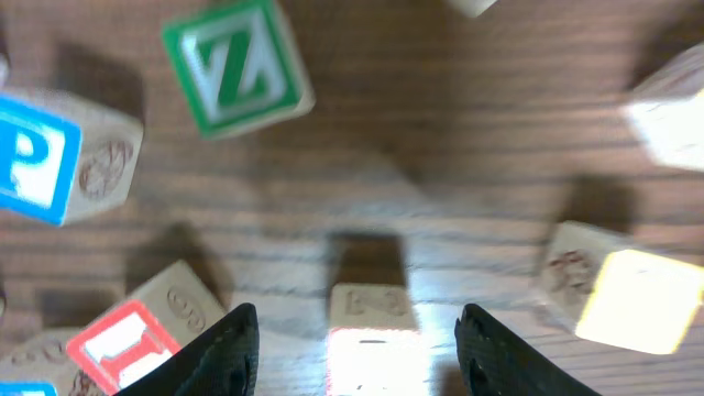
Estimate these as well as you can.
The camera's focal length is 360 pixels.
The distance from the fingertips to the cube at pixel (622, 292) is 0.08 m.
